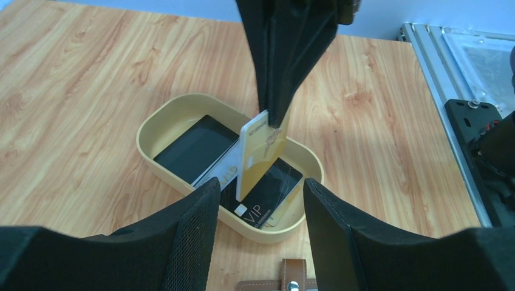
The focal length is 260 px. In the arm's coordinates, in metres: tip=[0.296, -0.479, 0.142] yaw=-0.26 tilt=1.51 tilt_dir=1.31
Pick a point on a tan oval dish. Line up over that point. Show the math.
Tan oval dish: pixel (184, 109)
Spot straight below the gripper: (258, 232)
Error right in the picture ≈ -0.092 m
Error up in the picture ≈ 0.146 m
Picture right, in the arm's axes = (cos(yaw), sin(yaw)) = (cos(-0.26), sin(-0.26)) = (0.966, -0.257)
Picture up, in the arm's axes = (-sin(yaw), cos(yaw)) = (0.257, 0.966)
Move = error right × picture right + error up × picture up = -0.092 × (0.966, -0.257) + 0.146 × (0.257, 0.966) = (-0.051, 0.165) m
New position = tip + move = (0.296, -0.479) + (-0.051, 0.165) = (0.245, -0.314) m
Distance to move = √((-0.051)² + 0.165²) = 0.173 m
Lined up already (within 0.02 m)? 0.173 ≥ 0.02, so no
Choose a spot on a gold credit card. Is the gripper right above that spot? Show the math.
Gold credit card: pixel (262, 139)
Spot straight below the gripper: (258, 232)
Error right in the picture ≈ -0.001 m
Error up in the picture ≈ 0.034 m
Picture right, in the arm's axes = (cos(yaw), sin(yaw)) = (cos(-0.26), sin(-0.26)) = (0.966, -0.257)
Picture up, in the arm's axes = (-sin(yaw), cos(yaw)) = (0.257, 0.966)
Move = error right × picture right + error up × picture up = -0.001 × (0.966, -0.257) + 0.034 × (0.257, 0.966) = (0.008, 0.033) m
New position = tip + move = (0.296, -0.479) + (0.008, 0.033) = (0.304, -0.446) m
Distance to move = √(0.008² + 0.033²) = 0.034 m
Lined up (within 0.02 m)? 0.034 ≥ 0.02, so no
